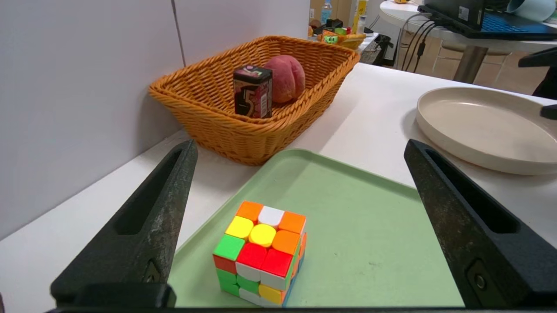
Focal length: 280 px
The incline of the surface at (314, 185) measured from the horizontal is 1 deg.
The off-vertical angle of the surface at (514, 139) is 88 deg.
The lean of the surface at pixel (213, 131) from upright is 20 deg.
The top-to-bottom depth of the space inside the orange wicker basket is 8.1 cm.
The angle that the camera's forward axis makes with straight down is 51 deg.
